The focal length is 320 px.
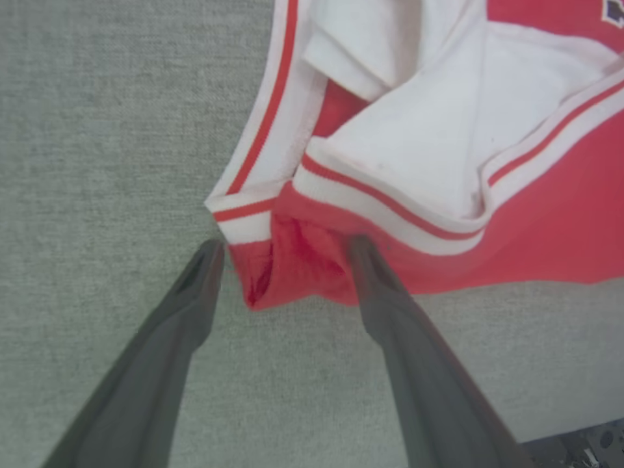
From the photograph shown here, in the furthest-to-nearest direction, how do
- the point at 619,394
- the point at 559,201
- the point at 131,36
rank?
the point at 619,394, the point at 559,201, the point at 131,36

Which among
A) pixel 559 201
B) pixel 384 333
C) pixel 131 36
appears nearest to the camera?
pixel 384 333

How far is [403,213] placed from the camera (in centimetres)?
9.1

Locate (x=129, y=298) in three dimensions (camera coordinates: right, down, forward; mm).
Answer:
(-64, 23, 110)

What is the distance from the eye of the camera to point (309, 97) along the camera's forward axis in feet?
0.353

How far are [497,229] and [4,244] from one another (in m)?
0.176

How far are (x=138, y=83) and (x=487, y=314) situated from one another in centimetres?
16.4

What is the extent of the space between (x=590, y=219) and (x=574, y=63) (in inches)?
2.58

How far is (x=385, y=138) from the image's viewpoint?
8.6cm

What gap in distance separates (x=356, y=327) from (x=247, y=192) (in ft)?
0.225

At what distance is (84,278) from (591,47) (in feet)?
0.701

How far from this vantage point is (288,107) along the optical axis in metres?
0.107

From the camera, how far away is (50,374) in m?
0.109

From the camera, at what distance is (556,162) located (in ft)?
0.396

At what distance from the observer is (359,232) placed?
102mm

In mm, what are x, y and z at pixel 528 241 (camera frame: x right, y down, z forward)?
(89, 3, 133)

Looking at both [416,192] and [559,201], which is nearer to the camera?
[416,192]

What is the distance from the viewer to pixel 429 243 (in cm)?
9.7

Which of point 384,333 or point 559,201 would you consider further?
point 559,201

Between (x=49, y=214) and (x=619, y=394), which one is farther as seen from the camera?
(x=619, y=394)

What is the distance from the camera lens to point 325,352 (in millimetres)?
129

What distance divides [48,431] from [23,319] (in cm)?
4.4

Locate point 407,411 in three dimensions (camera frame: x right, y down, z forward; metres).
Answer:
(0.019, 0.035, 0.065)
